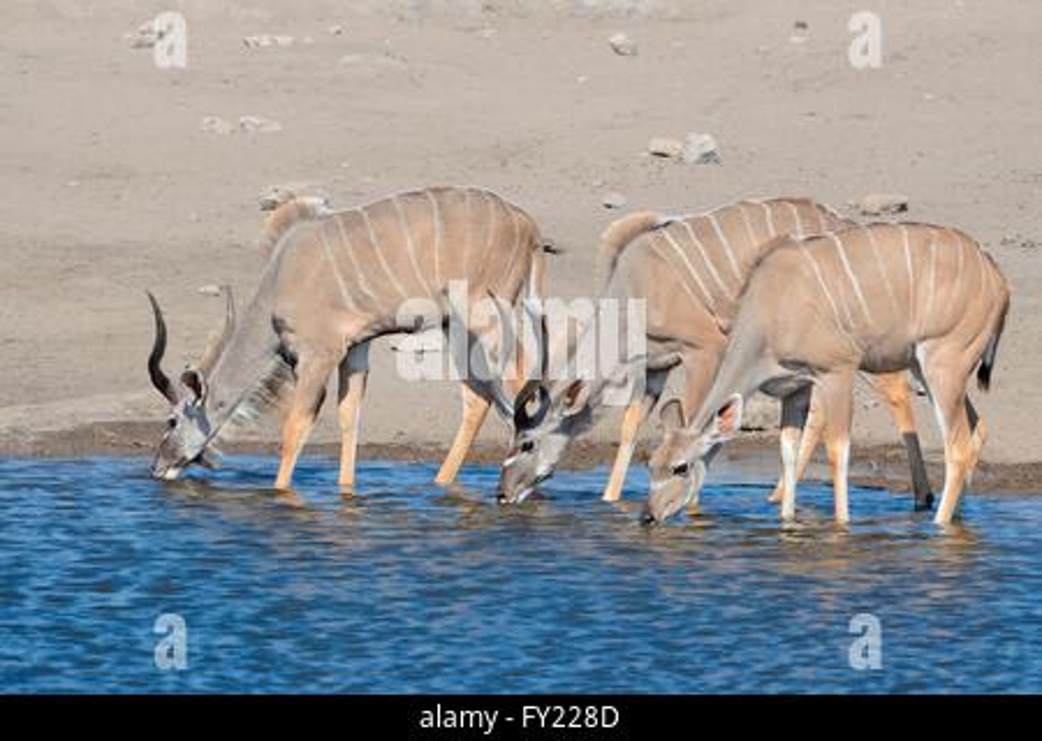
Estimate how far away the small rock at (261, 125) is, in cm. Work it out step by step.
Endpoints: (236, 124), (281, 125)
Real span ≈ 31.1 cm
Apparent span = sqrt((281 - 236)^2 + (125 - 124)^2) = 45 px
Focal length ≈ 2850 px
Depth = focal length * real span / apparent span = 2850 * 31.1 / 45 = 1969.7 cm
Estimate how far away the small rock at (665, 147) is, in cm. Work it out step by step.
Endpoints: (647, 147), (683, 148)
Real span ≈ 24.5 cm
Apparent span = sqrt((683 - 647)^2 + (148 - 147)^2) = 36 px
Depth = focal length * real span / apparent span = 2850 * 24.5 / 36 = 1939.6 cm
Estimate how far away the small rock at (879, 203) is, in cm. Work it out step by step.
Endpoints: (850, 206), (909, 202)
Real span ≈ 37.9 cm
Apparent span = sqrt((909 - 850)^2 + (206 - 202)^2) = 59 px
Depth = focal length * real span / apparent span = 2850 * 37.9 / 59 = 1830.8 cm
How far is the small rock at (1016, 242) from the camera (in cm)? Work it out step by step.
Endpoints: (999, 239), (1039, 244)
Real span ≈ 24.6 cm
Apparent span = sqrt((1039 - 999)^2 + (244 - 239)^2) = 40 px
Depth = focal length * real span / apparent span = 2850 * 24.6 / 40 = 1752.8 cm
